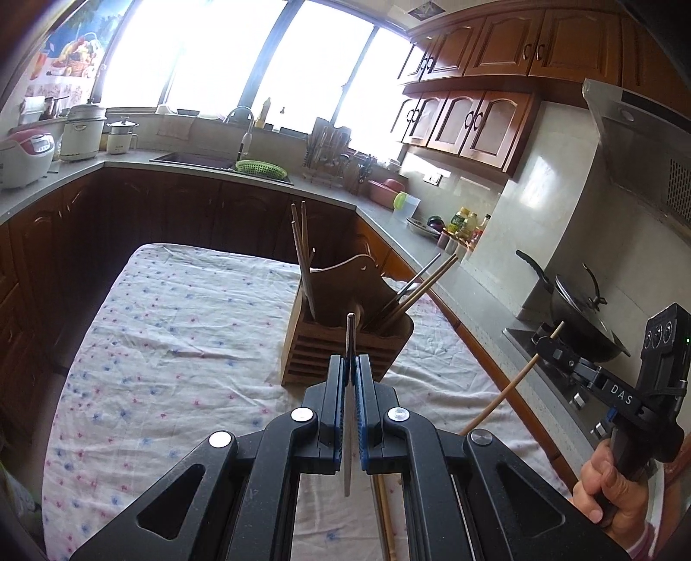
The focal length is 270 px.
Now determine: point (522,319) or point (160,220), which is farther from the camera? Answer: point (160,220)
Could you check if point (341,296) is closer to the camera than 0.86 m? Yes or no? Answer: Yes.
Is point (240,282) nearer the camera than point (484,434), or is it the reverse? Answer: point (484,434)
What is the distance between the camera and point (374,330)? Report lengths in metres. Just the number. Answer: 0.342
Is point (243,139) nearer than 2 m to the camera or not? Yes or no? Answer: Yes.
